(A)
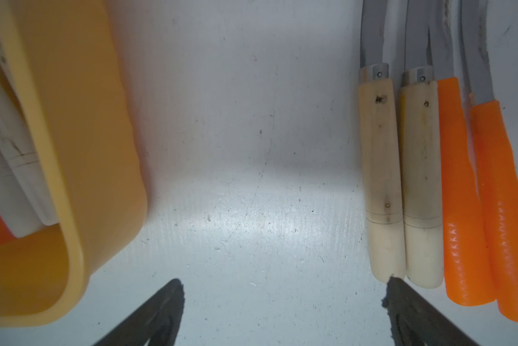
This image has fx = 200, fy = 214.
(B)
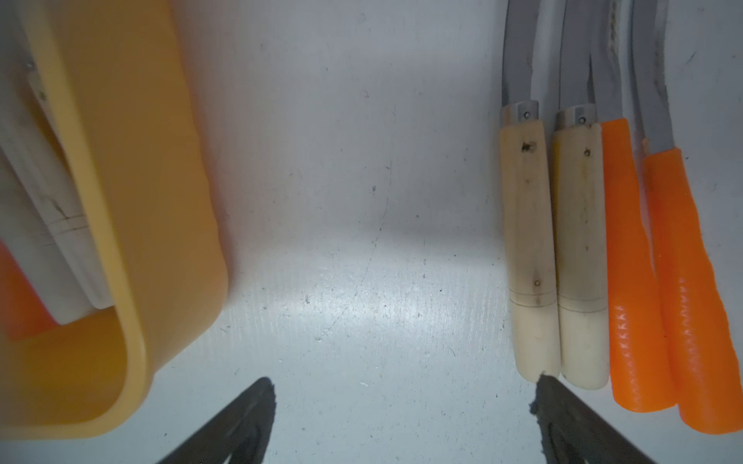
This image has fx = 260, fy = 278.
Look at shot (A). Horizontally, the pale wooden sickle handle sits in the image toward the right.
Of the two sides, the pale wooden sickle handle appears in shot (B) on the right.
